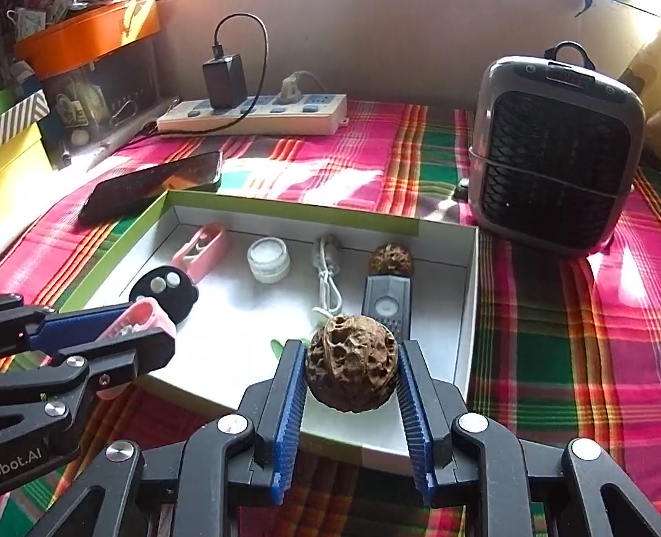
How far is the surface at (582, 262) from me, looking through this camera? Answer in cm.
24.2

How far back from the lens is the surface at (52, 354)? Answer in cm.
13.1

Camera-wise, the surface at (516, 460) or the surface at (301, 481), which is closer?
surface at (516, 460)

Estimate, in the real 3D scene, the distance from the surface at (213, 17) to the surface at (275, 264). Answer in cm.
51.8

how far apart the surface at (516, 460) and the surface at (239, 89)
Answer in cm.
49.1

